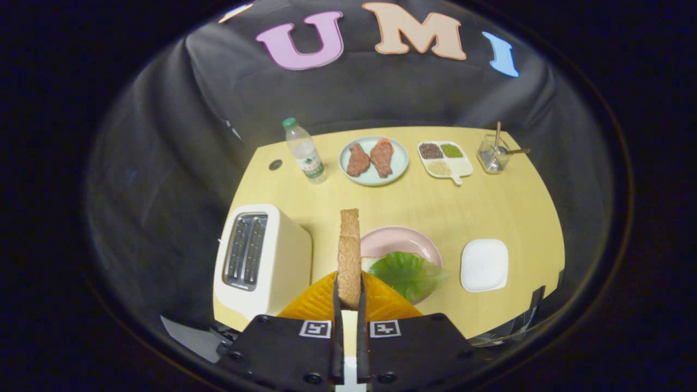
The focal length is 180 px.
What's the z-distance of the white square tray located at (484, 265) from the camera?
30.5 cm

What is the Euclidean distance between the leafy greens located at (409, 273) and the cream toaster located at (260, 261)?
27.4 cm

How much distance separates the camera from the pink plate located at (400, 239)?
37.8 cm

